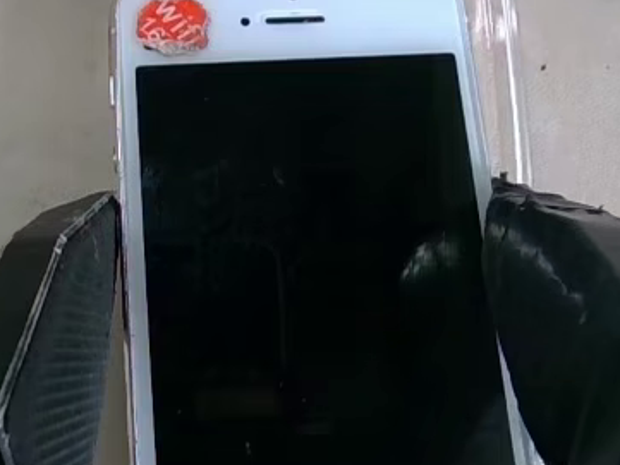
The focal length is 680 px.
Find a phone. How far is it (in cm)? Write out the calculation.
Pixel: (320, 421)
Endpoints: (126, 280), (478, 262)
Span in the image = √((478 − 126)² + (280 − 262)²) = 352 px
True span ≈ 5.0 cm
Depth = focal length × true span / span in the image = 680 × 5.0 / 352 = 9.7 cm
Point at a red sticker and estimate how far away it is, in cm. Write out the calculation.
Pixel: (170, 26)
Endpoints: (138, 24), (206, 24)
Span in the image = 206 − 138 = 68 px
True span ≈ 1.0 cm
Depth = focal length × true span / span in the image = 680 × 1.0 / 68 = 10.0 cm
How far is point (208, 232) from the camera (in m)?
0.10
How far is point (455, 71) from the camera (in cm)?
10.5
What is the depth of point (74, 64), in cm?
11.5
